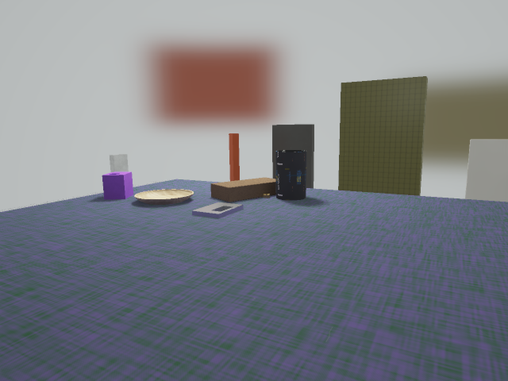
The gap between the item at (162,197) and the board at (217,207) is 8.6 cm.
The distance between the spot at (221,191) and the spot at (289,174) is 17.1 cm.
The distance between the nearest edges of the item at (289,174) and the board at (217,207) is 13.1 cm.
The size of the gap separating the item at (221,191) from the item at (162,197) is 4.5 cm.
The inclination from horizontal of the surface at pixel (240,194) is 90°.
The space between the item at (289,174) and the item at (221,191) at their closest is 1.4 cm.
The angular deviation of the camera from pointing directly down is 80°.
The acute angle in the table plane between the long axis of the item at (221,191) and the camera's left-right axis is 37°.
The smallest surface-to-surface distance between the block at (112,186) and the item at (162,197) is 4.1 cm.
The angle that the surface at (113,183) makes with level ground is 90°.
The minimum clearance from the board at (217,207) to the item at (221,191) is 4.7 cm.
